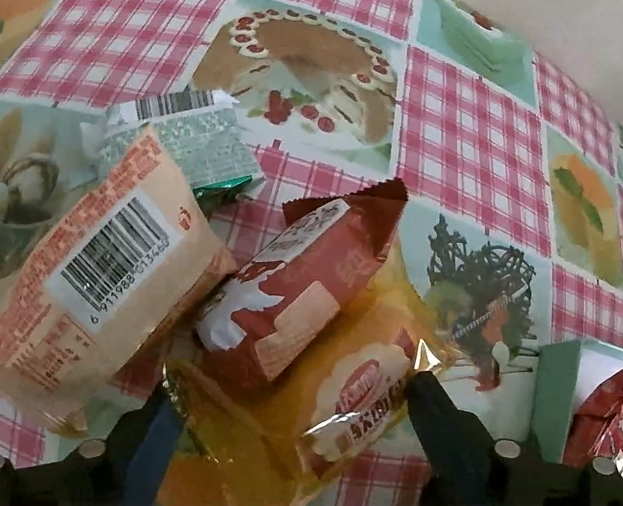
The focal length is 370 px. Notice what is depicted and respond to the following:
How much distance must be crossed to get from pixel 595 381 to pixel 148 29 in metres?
0.362

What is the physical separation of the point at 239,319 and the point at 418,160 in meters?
0.135

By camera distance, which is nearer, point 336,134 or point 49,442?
point 49,442

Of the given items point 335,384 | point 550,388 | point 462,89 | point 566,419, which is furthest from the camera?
point 462,89

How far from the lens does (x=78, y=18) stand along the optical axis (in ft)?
0.548

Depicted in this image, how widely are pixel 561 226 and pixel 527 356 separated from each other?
4.06 inches

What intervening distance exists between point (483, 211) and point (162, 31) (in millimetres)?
217

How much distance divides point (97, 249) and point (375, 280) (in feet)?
0.316

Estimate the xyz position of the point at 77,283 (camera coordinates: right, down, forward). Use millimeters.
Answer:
(-65, 7, 87)

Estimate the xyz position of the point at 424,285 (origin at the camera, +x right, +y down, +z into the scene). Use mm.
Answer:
(54, 15, 169)

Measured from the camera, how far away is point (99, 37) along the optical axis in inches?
6.57

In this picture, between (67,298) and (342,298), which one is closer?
(67,298)

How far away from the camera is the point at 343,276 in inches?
4.97

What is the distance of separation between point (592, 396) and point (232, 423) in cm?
19.2

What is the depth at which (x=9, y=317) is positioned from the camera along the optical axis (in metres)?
0.079

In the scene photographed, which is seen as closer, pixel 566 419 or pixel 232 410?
pixel 232 410

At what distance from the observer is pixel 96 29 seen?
6.61 inches

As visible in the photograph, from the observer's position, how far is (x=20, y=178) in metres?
0.132

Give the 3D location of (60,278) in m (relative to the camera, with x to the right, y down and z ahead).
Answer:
(-0.070, 0.006, 0.085)

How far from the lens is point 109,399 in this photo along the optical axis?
0.387 ft

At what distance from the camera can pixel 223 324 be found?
0.110m

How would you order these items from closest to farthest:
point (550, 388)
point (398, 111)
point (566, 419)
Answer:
point (566, 419), point (550, 388), point (398, 111)

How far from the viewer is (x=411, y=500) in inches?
5.30
